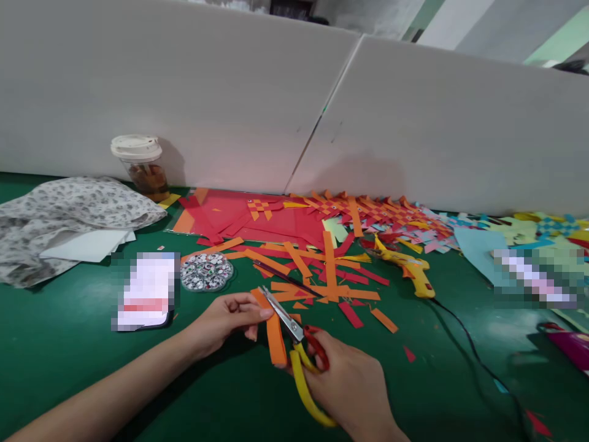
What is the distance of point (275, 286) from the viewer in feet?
1.170

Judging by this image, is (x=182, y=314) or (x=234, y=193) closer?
(x=182, y=314)

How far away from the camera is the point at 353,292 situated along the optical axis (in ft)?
1.320

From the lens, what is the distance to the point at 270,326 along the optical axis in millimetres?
231

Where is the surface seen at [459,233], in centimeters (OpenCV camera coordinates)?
(44.1, 4.7, 65.1)

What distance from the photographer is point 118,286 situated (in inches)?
10.30

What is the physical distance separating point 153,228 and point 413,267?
0.571 metres

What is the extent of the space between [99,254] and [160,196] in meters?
0.232

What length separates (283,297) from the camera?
13.67 inches

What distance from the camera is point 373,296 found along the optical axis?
16.09 inches

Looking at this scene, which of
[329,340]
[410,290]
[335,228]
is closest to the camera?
[329,340]

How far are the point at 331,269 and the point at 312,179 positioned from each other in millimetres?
314

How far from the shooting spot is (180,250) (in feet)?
1.150

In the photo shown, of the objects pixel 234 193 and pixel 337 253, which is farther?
pixel 234 193

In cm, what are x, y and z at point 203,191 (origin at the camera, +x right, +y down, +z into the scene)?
(-25.9, -11.2, 50.5)

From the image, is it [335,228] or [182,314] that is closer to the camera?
[182,314]

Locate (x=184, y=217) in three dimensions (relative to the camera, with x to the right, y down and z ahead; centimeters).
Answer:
(-26.3, -1.0, 41.1)

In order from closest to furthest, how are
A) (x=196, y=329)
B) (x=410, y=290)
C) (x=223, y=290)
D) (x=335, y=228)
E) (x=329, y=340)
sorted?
1. (x=196, y=329)
2. (x=329, y=340)
3. (x=223, y=290)
4. (x=410, y=290)
5. (x=335, y=228)

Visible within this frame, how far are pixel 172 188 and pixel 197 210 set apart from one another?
14.2cm

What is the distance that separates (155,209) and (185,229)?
0.090 meters

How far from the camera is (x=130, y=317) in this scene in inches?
9.10

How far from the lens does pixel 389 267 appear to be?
1.598 feet

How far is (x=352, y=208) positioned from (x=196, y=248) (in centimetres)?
44.0
